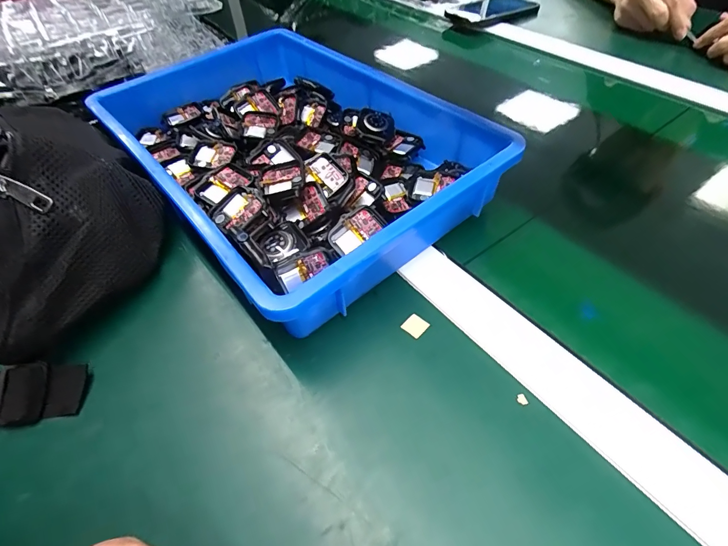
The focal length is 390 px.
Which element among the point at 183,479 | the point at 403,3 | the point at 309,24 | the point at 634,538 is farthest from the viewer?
the point at 309,24

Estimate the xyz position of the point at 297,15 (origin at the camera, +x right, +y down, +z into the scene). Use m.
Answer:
(-0.187, -0.721, 1.103)

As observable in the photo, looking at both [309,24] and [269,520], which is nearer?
[269,520]

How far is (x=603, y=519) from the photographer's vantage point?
0.678 feet

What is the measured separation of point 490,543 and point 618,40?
757 millimetres

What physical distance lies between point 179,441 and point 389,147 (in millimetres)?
309

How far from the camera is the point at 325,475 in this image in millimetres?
228

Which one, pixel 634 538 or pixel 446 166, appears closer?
pixel 634 538

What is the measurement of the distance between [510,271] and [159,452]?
283 mm

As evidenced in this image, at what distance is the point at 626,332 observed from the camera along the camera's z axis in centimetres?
27.7

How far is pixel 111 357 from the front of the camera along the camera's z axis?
0.928 ft

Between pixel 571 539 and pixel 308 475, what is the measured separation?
142mm

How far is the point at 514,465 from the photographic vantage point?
22.5 cm

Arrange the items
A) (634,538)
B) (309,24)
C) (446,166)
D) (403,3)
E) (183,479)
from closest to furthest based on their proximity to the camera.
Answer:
1. (634,538)
2. (183,479)
3. (446,166)
4. (403,3)
5. (309,24)

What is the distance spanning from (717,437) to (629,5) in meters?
0.64

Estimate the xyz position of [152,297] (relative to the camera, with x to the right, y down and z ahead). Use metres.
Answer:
(-0.168, 0.020, 0.312)

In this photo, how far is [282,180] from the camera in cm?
31.5

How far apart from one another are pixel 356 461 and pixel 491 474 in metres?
0.08

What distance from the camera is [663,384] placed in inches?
10.00

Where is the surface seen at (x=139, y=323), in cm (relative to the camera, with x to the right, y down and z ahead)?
(-17.0, 3.8, 29.9)

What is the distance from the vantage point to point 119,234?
1.003 ft

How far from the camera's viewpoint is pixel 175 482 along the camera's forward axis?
23.5 cm

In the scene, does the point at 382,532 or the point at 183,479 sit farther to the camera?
the point at 183,479
